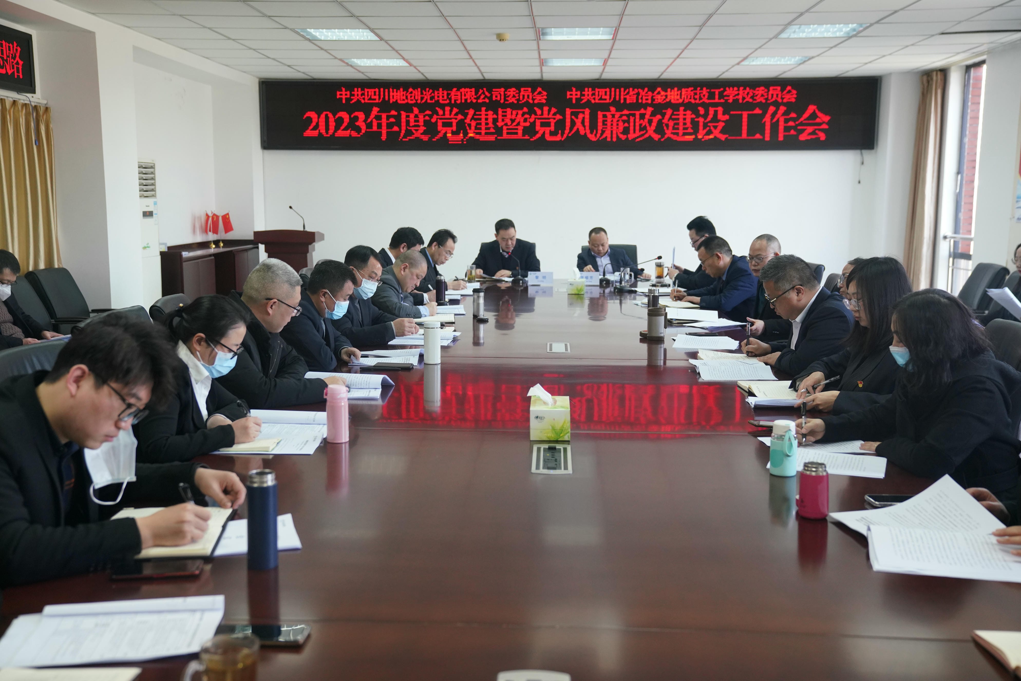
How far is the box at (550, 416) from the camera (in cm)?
345.2
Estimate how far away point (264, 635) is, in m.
1.87
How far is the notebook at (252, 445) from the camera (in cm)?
339.0
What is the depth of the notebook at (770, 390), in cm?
431.8
